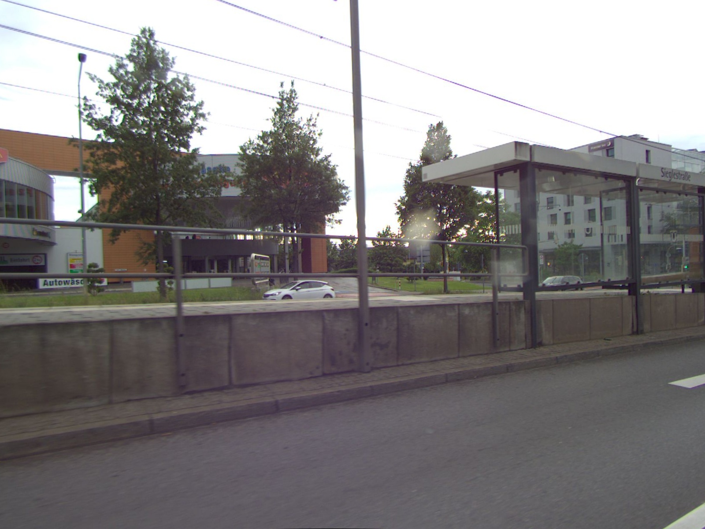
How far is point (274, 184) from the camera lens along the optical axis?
1059 inches

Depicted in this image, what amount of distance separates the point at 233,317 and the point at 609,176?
9241mm

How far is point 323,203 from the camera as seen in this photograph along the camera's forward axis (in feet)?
90.0

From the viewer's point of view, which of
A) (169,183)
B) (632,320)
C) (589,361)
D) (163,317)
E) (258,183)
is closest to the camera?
(163,317)

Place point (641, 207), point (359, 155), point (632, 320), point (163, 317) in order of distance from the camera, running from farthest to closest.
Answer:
point (641, 207)
point (632, 320)
point (359, 155)
point (163, 317)

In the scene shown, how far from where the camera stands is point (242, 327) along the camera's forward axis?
193 inches

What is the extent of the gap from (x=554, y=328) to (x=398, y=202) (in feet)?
93.3

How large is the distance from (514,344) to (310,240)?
2653 inches

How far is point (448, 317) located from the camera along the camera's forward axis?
6.68m

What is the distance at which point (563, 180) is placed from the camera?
1046 cm

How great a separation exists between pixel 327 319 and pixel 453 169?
4.54 meters

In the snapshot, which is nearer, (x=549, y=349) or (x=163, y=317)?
(x=163, y=317)

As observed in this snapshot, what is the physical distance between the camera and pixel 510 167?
8.10 metres

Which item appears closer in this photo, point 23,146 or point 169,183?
point 169,183

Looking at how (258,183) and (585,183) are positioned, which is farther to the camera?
(258,183)

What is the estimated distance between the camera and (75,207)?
22391 mm

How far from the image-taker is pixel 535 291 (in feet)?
31.4

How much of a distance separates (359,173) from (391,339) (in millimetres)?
2230

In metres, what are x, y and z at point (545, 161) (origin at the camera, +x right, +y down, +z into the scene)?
(3.49, -1.80, 8.06)

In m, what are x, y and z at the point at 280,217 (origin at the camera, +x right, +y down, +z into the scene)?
(-5.22, -3.23, 30.93)

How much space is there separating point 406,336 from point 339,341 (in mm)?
1142

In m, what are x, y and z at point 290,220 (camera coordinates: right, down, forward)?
(-4.10, -2.80, 28.59)

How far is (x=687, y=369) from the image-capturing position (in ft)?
21.3
